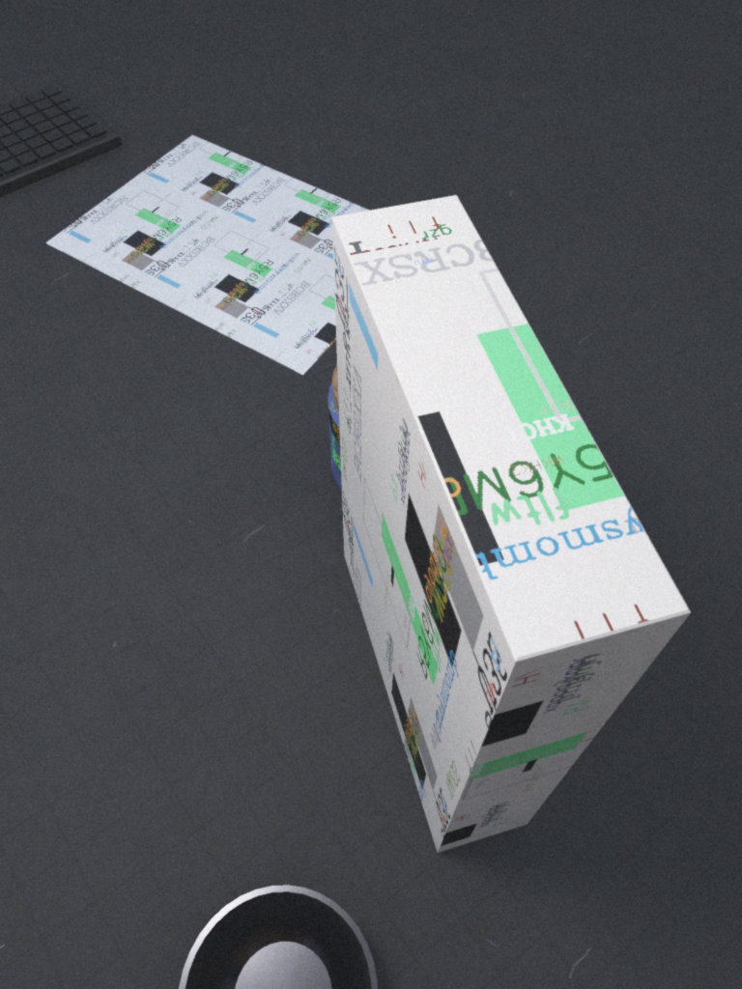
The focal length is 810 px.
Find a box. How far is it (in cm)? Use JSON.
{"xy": [479, 524], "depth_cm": 25.2}
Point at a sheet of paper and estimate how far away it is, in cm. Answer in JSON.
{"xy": [223, 248], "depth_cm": 75.4}
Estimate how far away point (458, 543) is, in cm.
25.8
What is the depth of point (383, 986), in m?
0.427
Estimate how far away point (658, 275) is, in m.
0.739
